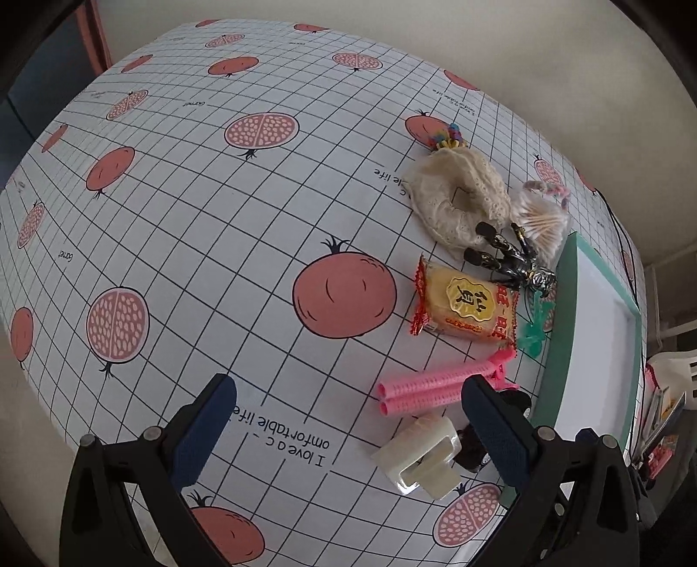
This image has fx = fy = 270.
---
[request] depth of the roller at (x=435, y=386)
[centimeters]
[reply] The depth is 15.7cm.
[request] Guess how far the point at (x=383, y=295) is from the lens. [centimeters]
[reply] Somewhere near 18.4cm.
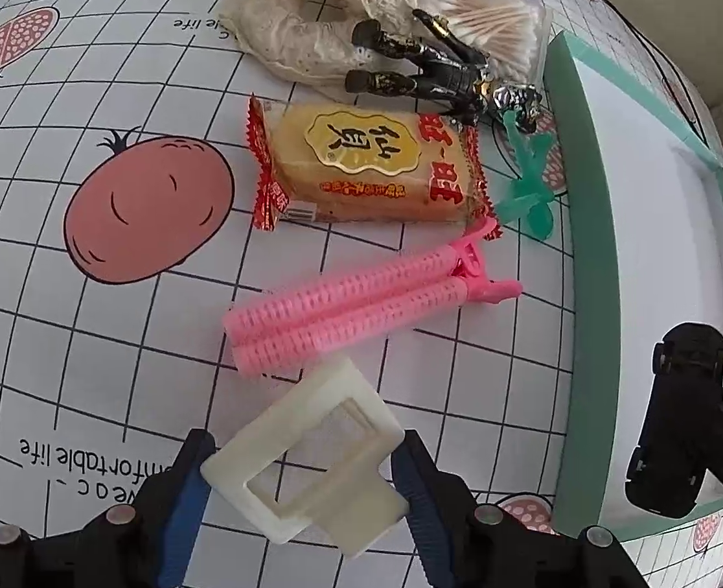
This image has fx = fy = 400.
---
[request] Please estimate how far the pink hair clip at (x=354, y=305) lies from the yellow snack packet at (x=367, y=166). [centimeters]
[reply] Roughly 5.5cm.
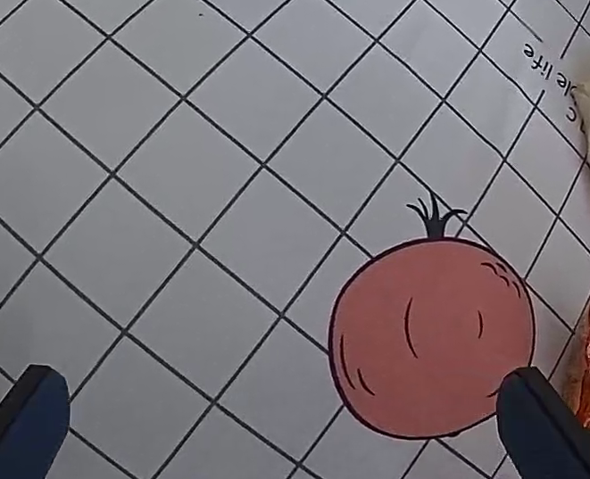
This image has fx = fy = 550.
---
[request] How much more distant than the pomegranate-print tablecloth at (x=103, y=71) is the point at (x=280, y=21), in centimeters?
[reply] Roughly 2.2cm.
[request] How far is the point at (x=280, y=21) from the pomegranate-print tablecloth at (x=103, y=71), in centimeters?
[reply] That's roughly 5.9cm.
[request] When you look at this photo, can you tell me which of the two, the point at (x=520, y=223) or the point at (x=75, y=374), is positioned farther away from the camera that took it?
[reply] The point at (x=520, y=223), I'd say.
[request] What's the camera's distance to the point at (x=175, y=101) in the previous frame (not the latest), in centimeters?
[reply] Depth: 15.8cm.
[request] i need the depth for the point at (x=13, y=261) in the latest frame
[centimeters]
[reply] The point at (x=13, y=261) in the latest frame sits about 12.8cm away.
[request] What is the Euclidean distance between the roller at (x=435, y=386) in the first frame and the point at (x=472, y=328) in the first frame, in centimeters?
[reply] Looks like 5.1cm.
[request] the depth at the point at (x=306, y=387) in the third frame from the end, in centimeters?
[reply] Approximately 15.9cm.
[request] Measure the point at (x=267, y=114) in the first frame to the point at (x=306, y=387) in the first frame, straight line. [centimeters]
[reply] I get 24.9cm.
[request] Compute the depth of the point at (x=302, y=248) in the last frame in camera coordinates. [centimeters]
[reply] It's 15.6cm away.
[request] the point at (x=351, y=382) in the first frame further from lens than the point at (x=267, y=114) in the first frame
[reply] No.
